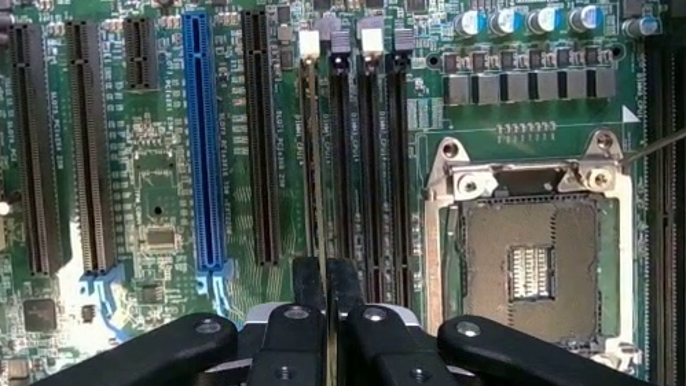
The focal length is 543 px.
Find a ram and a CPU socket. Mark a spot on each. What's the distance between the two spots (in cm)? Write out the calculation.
Ram: at (313, 165), depth ≈ 19.6 cm
CPU socket: at (525, 262), depth ≈ 19.9 cm
Offset in the image plane ≈ 8.7 cm
Depth offset = 19.9 - 19.6 = 0.3 cm
Straight-line distance = sqrt(offset in the image plane^2 + depth offset^2) = sqrt(8.7^2 + 0.3^2) = 8.7 cm
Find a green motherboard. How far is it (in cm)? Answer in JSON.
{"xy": [151, 186], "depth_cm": 20.0}
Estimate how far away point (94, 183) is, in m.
0.19
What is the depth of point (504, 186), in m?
0.20
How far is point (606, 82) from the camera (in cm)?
18.9
